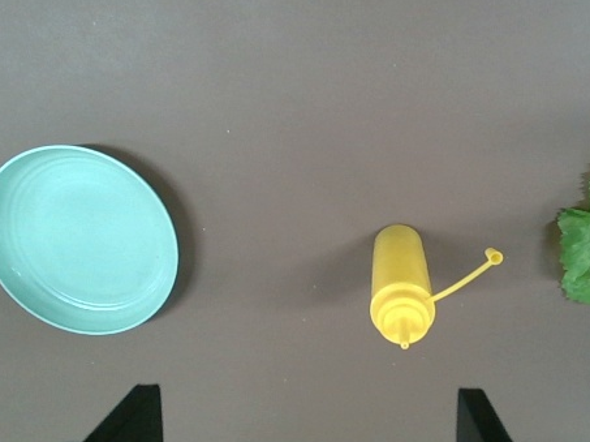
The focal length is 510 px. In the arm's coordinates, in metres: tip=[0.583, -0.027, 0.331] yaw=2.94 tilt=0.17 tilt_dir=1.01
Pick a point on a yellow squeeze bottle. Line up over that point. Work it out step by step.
Yellow squeeze bottle: at (403, 305)
Where the gripper would land: (353, 182)
Gap right in the image: about 0.040 m
Gap up in the image: about -0.056 m
Image right, in the arm's axes = (cos(yaw), sin(yaw)) = (cos(2.94), sin(2.94)) = (-0.980, 0.200)
Image up, in the arm's axes = (-sin(yaw), cos(yaw)) = (-0.200, -0.980)
Move = gap right * image right + gap up * image up = 0.040 * (-0.980, 0.200) + (-0.056) * (-0.200, -0.980) = (-0.028, 0.063) m
New position = tip + move = (0.583, -0.027) + (-0.028, 0.063) = (0.555, 0.036) m
Distance to move = sqrt((-0.028)^2 + 0.063^2) = 0.069 m
Lined up already (within 0.02 m)? 0.069 >= 0.02, so no
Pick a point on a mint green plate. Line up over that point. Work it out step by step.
Mint green plate: at (76, 232)
Where the gripper would land: (353, 182)
Gap right in the image: about -0.282 m
Gap up in the image: about -0.050 m
Image right, in the arm's axes = (cos(yaw), sin(yaw)) = (cos(2.94), sin(2.94)) = (-0.980, 0.200)
Image up, in the arm's axes = (-sin(yaw), cos(yaw)) = (-0.200, -0.980)
Move = gap right * image right + gap up * image up = -0.282 * (-0.980, 0.200) + (-0.050) * (-0.200, -0.980) = (0.286, -0.007) m
New position = tip + move = (0.583, -0.027) + (0.286, -0.007) = (0.869, -0.034) m
Distance to move = sqrt(0.286^2 + (-0.007)^2) = 0.286 m
Lined up already (within 0.02 m)? 0.286 >= 0.02, so no
